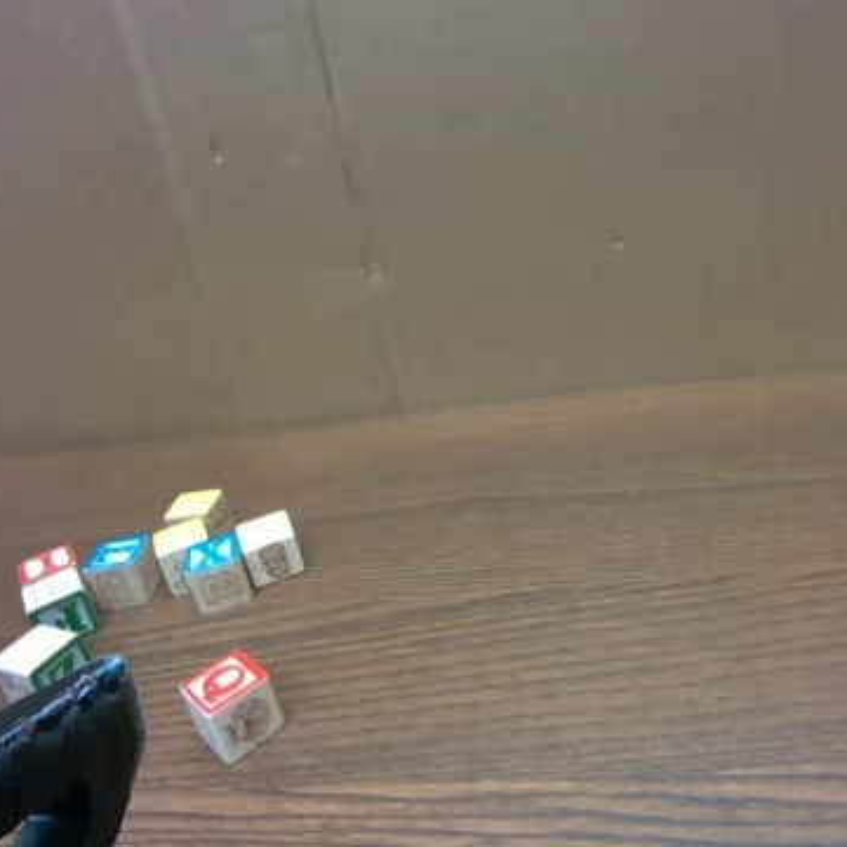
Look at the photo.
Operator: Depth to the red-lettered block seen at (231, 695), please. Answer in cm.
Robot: About 33.2 cm.
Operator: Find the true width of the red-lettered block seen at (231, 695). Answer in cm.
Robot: About 3.5 cm.
